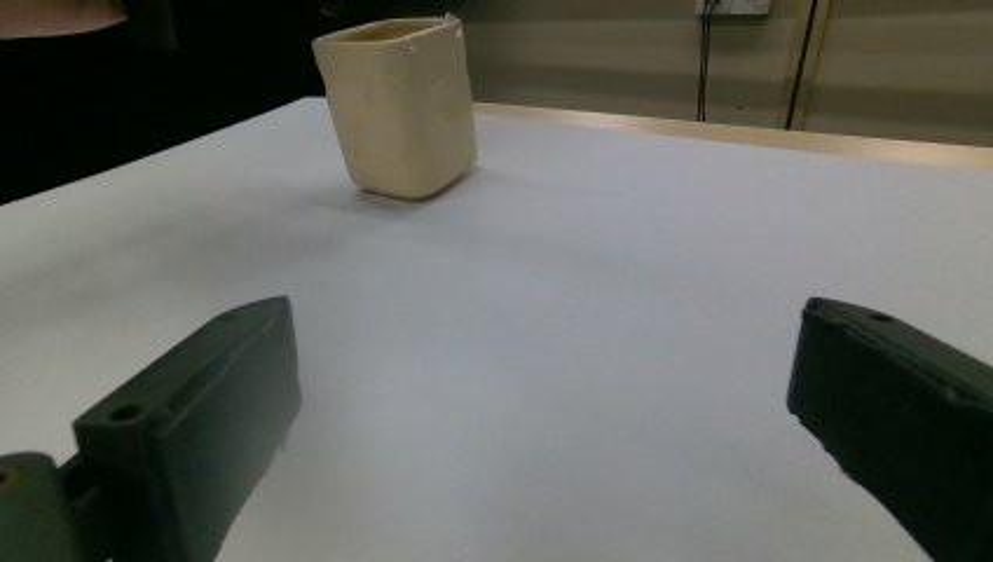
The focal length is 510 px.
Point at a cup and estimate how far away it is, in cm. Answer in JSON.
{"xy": [392, 62], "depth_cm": 30.6}
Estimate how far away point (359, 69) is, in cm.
31.6
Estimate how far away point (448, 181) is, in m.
0.370
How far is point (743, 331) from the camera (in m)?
0.222
